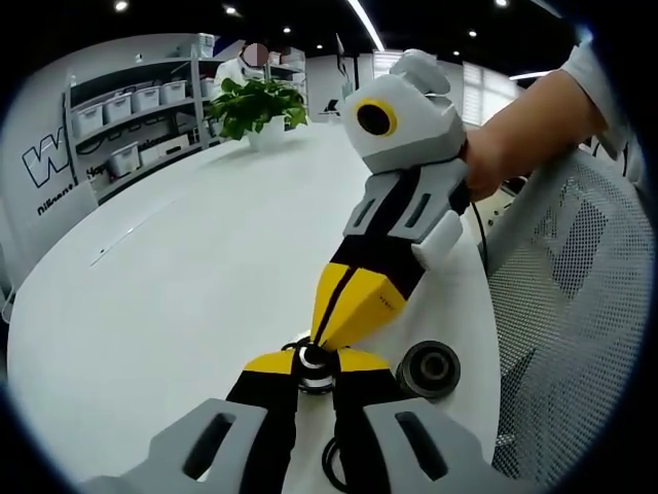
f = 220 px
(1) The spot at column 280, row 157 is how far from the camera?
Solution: ~59.9 centimeters
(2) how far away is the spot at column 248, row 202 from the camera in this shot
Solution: ~34.9 centimeters
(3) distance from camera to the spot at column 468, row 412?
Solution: ~9.2 centimeters
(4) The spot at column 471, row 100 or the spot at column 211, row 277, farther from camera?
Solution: the spot at column 471, row 100
